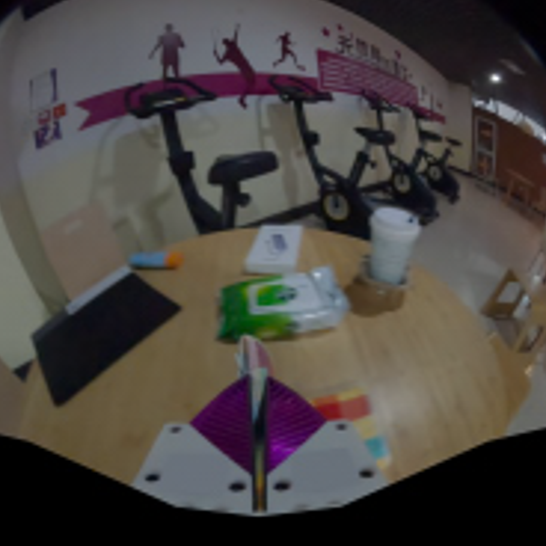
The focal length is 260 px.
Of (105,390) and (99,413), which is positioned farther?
(105,390)

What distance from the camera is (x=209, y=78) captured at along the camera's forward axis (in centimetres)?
151.8

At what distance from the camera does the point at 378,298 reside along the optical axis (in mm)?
461

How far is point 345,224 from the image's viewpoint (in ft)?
6.662

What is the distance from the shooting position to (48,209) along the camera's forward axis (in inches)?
48.04

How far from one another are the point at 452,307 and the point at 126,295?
2.252 feet

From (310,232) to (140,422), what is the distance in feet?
1.948

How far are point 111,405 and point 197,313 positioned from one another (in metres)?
0.234

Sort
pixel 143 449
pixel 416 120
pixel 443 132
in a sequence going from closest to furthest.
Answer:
pixel 143 449
pixel 416 120
pixel 443 132

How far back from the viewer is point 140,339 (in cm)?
40.8

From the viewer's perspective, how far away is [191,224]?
202.3 cm

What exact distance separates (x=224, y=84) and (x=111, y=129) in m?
0.927

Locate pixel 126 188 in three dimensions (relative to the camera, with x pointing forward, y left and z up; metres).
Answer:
(1.567, 1.035, 0.614)

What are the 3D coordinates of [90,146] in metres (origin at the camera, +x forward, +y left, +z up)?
(1.248, 1.197, 0.861)

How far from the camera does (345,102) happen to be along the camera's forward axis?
2.388m

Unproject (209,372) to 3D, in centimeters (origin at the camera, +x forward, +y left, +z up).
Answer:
(35.9, 9.4, -14.8)

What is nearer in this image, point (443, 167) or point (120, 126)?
point (120, 126)

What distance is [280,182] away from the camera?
2.394 metres

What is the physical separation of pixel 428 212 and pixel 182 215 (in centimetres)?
264.1

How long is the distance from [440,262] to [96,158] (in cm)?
289.4

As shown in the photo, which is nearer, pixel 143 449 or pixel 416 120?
pixel 143 449

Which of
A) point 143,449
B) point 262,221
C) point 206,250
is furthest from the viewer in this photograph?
point 262,221

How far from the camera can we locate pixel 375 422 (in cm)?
27.4
